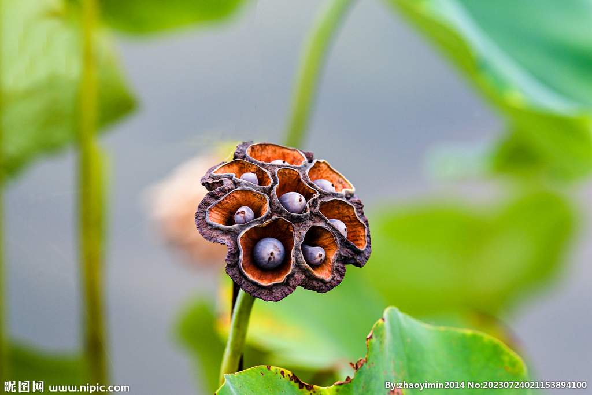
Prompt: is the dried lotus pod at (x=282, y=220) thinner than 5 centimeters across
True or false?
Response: false

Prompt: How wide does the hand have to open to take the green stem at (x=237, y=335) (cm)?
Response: 0.9 centimeters

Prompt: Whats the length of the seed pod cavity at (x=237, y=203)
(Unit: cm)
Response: 3.0 centimeters

